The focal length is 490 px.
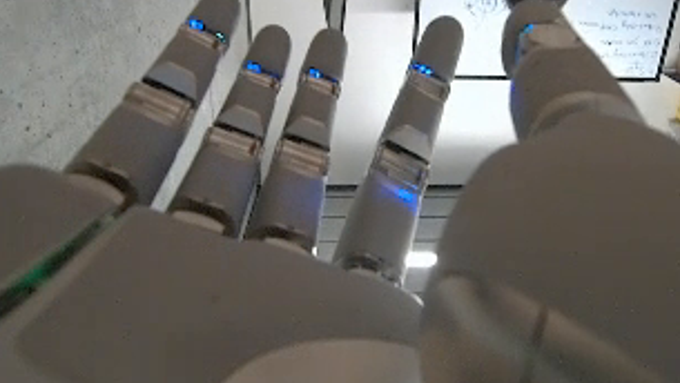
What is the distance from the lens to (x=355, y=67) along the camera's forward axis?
2.432 meters

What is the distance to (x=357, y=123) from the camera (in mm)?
2577

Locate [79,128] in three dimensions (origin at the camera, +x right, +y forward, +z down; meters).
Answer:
(-0.452, 0.887, -0.108)

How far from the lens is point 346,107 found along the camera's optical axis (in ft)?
8.321

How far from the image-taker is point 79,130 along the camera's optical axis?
88.8 cm

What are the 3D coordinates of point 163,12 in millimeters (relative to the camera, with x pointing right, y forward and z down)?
(-453, 1269, -435)

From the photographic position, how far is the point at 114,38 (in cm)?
99.9

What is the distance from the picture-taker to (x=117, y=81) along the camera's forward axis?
102.0cm

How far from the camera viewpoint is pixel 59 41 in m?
0.811

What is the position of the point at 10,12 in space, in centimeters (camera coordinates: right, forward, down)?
(-45.3, 69.1, -23.2)

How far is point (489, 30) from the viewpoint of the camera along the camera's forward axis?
2.098 m

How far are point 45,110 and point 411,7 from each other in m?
1.834

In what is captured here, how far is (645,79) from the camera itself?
221.8cm
